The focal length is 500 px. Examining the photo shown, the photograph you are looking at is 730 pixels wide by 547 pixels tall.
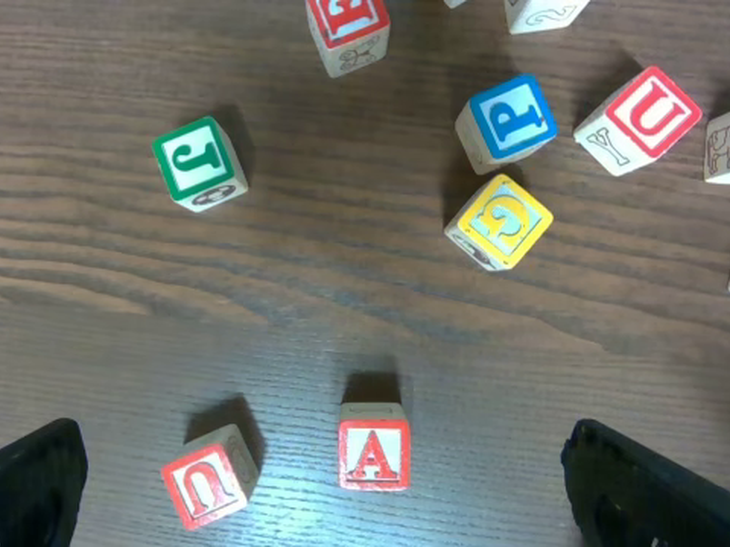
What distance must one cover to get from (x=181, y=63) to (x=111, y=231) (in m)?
0.092

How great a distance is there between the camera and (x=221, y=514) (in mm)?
207

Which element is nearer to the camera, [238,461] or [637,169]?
[238,461]

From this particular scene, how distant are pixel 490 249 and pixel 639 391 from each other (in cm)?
10.6

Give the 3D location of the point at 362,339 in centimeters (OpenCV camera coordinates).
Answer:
(-0.2, 3.2, 24.0)

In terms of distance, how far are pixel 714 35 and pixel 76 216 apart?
32.2 centimetres

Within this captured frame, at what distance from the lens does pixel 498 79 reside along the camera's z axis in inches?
9.66

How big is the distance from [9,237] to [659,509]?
0.279 meters

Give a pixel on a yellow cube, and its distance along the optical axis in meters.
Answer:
(499, 221), 0.213 meters

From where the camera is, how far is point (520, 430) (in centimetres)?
24.2

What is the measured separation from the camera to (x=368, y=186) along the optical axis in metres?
0.242

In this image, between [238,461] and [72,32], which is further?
[72,32]

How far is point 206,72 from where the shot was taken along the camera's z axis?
9.45 inches

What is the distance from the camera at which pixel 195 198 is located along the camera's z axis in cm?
21.1

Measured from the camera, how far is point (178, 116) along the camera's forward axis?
0.239m

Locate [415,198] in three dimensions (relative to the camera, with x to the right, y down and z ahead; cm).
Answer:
(2.4, -3.6, 24.2)

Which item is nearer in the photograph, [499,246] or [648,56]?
[499,246]

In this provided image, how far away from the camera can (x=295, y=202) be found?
240 mm
